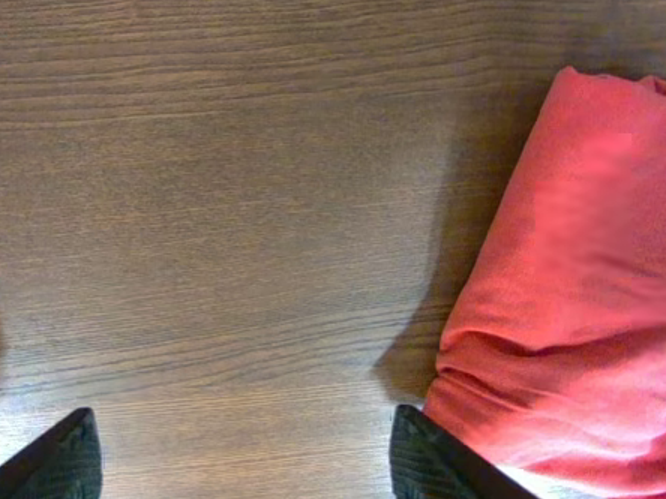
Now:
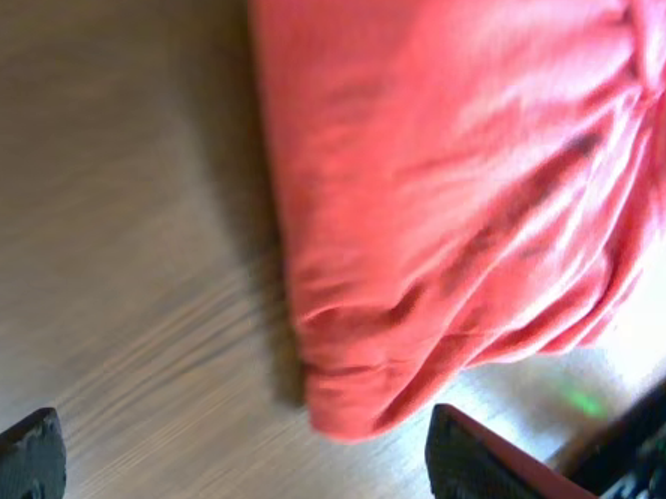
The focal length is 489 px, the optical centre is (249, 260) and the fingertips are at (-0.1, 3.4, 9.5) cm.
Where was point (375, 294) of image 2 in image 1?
[523, 337]
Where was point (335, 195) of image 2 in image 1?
[538, 243]
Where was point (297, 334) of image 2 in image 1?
[446, 344]
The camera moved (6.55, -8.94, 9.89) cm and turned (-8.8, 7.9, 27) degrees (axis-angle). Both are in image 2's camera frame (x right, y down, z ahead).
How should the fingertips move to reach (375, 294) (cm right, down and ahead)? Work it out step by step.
In image 1: (523, 337)
Lens distortion: small
Without the rotation = (523, 337) rotated by (8.8, -7.9, -27) degrees = (432, 152)
Parallax in y = 152 - 294 = -142 px
Pixels from centre = 152 - 260 = -108 px
Depth = (focal length * move down - pixels from centre * move ahead) / parallax = (489 * (-8.94) - (-108) * 9.89) / (-142) = (-4371.66 - (-1068.12)) / (-142) = -3303.54 / (-142) = 23.3 cm
Right of the camera = (x - centre x) * depth / focal length = (375 - 249) * 23.3 / 489 = 6.0 cm
Down from the camera = (y - centre y) * depth / focal length = (294 - 260) * 23.3 / 489 = 1.6 cm
From the fingertips = (right, down, depth) - fingertips = (6.0, 1.6, 23.3) - (-0.1, 3.4, 9.5) = (6.1, -1.8, 13.8) cm
Would closing now pinch that exact spot? no
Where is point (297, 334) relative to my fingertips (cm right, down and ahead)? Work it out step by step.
In image 1: (446, 344)
Lens distortion: small
Without the rotation = (446, 344) rotated by (8.8, -7.9, -27) degrees = (372, 190)
Parallax in y = 190 - 334 = -144 px
Pixels from centre = 190 - 260 = -70 px
Depth = (focal length * move down - pixels from centre * move ahead) / parallax = (489 * (-8.94) - (-70) * 9.89) / (-144) = (-4371.66 - (-692.3)) / (-144) = -3679.36 / (-144) = 25.6 cm
Right of the camera = (x - centre x) * depth / focal length = (297 - 249) * 25.6 / 489 = 2.5 cm
Down from the camera = (y - centre y) * depth / focal length = (334 - 260) * 25.6 / 489 = 3.9 cm
From the fingertips = (right, down, depth) - fingertips = (2.5, 3.9, 25.6) - (-0.1, 3.4, 9.5) = (2.6, 0.5, 16.1) cm
Would closing now pinch that exact spot? no
